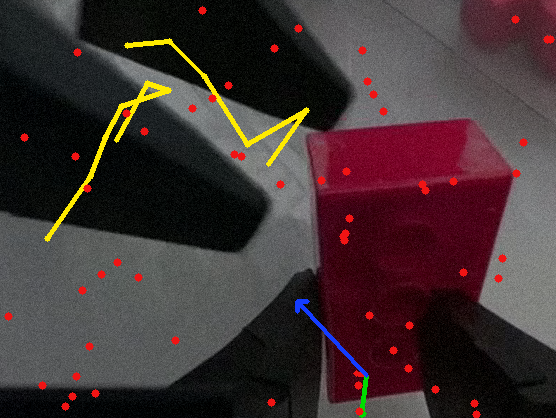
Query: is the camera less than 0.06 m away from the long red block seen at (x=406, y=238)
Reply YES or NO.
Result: NO
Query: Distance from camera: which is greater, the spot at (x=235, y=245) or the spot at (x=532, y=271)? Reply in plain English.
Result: It's the spot at (x=532, y=271).
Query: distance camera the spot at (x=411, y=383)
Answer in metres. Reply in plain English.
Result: Approximately 0.105 m.
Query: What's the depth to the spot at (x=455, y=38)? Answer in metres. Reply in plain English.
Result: Roughly 0.264 m.
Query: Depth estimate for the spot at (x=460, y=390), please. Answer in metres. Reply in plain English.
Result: The depth is 0.075 m.
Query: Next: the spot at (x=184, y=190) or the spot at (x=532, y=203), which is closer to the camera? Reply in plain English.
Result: The spot at (x=184, y=190) is nearer the lens.
